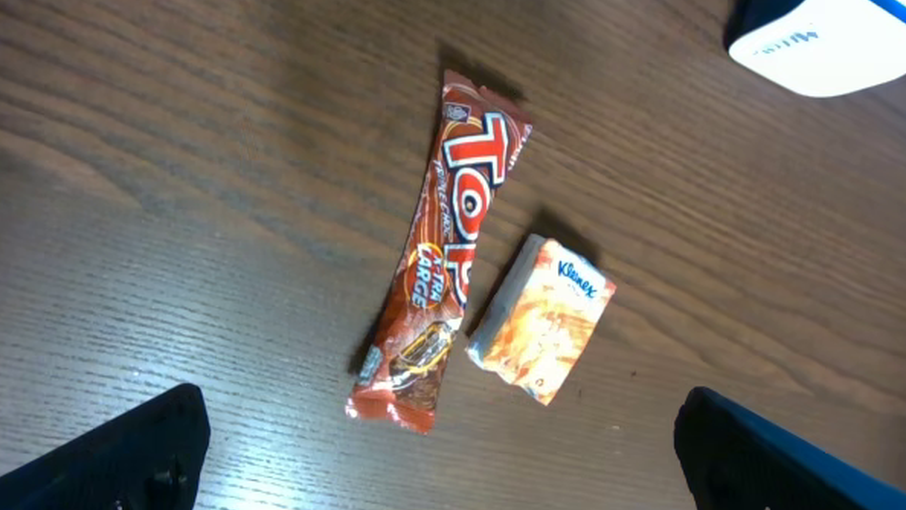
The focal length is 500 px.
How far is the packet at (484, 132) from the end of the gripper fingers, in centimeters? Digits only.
15
